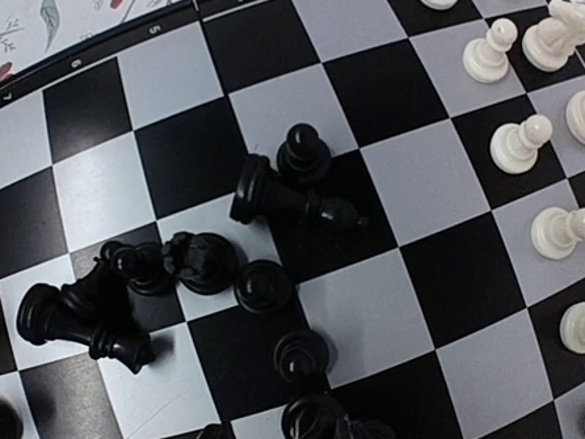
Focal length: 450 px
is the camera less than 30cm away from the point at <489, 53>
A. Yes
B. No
A
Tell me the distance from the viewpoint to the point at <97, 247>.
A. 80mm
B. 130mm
B
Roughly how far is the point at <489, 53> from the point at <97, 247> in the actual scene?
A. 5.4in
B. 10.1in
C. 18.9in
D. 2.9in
A
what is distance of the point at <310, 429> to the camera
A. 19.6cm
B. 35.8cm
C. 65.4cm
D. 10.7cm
D
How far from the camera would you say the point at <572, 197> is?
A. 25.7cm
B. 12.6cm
B
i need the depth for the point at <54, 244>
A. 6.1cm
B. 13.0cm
B
